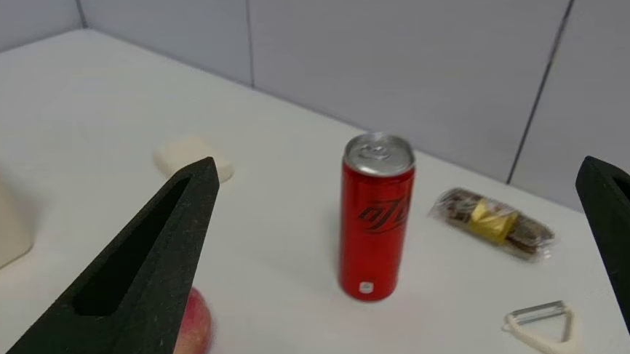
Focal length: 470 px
The surface at 536,281 — depth (inches)?
Roughly 17.4 in from the viewpoint.
What's the as-the-crow-flies distance from the wrapped snack at 493,222 to the can at 377,234 (inches)?
Around 6.9 in.
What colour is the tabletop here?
The tabletop is white.
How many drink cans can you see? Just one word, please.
One
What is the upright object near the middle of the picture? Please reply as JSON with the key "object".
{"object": "drink can"}
Is it the case that the wrapped snack at 493,222 lies farther from the camera than the can at 377,234? Return a boolean.
True
What is the distance between the camera and the surface at 76,188 (inches)?
21.8 in.
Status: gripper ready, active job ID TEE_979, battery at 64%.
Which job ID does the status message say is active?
The active job ID is TEE_979.
